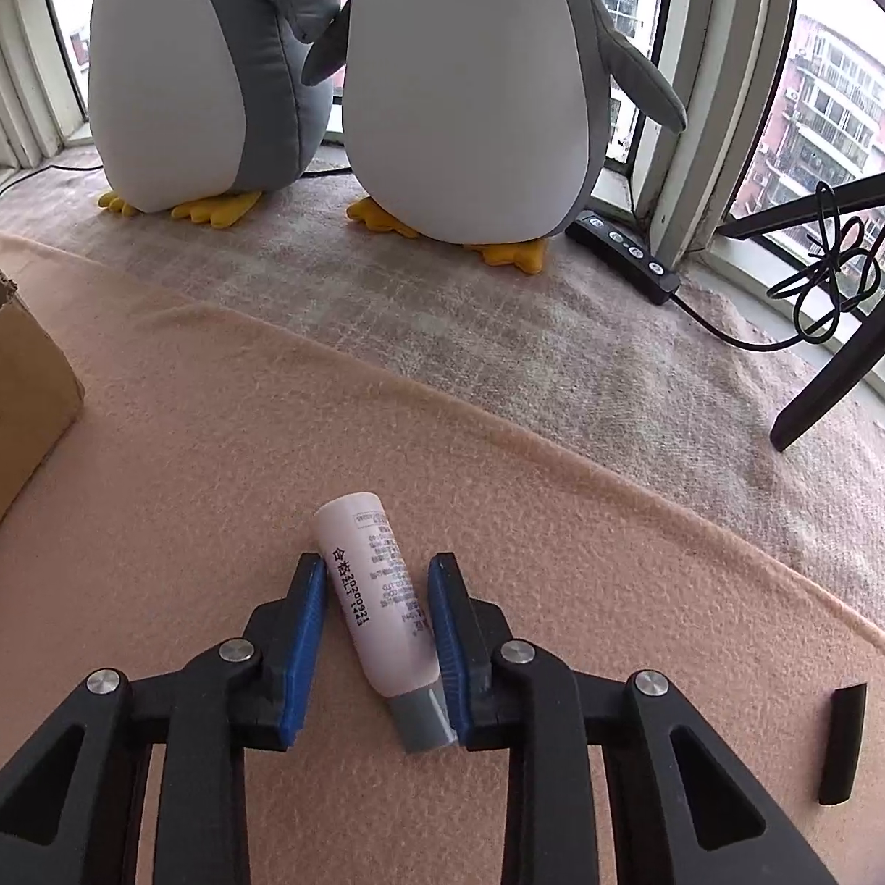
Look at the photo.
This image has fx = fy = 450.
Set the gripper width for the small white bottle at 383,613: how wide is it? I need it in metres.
0.020

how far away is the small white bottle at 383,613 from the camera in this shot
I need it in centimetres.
11.0

